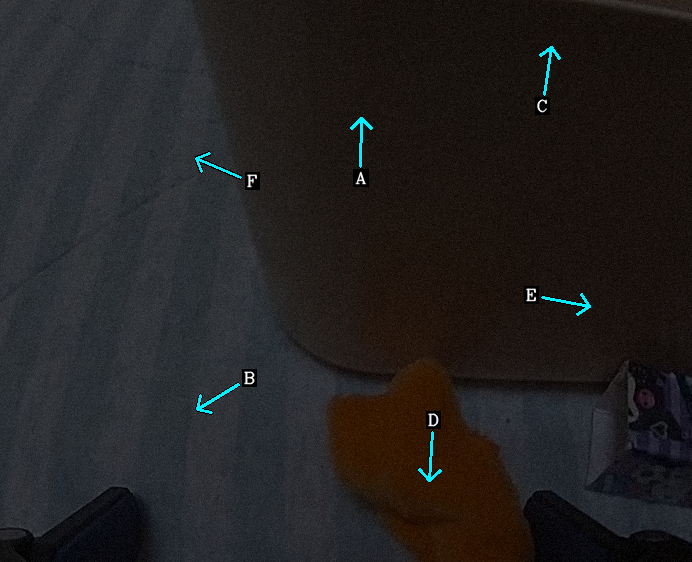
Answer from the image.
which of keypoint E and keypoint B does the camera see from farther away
keypoint B
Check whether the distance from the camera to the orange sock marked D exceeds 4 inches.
yes
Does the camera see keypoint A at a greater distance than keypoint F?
no
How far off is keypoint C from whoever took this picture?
around 3.3 inches
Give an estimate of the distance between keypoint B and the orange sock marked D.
around 2.7 inches
